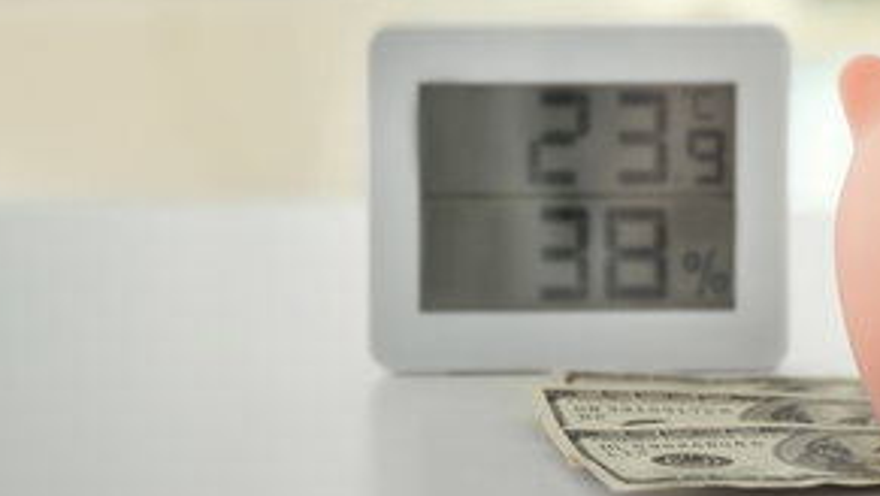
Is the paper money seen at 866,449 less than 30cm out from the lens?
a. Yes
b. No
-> b
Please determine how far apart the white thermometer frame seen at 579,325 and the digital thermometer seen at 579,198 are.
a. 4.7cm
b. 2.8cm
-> b
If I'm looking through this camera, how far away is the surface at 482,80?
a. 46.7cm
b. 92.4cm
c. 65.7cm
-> c
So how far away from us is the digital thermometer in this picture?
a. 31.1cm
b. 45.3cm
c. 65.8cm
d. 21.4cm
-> c
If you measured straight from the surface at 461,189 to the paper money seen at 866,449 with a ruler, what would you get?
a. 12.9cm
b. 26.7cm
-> a
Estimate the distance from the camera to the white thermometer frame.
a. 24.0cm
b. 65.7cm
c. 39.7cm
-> b
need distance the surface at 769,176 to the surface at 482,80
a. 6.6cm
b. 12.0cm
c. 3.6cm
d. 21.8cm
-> a
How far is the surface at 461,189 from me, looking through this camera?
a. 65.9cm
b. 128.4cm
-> a
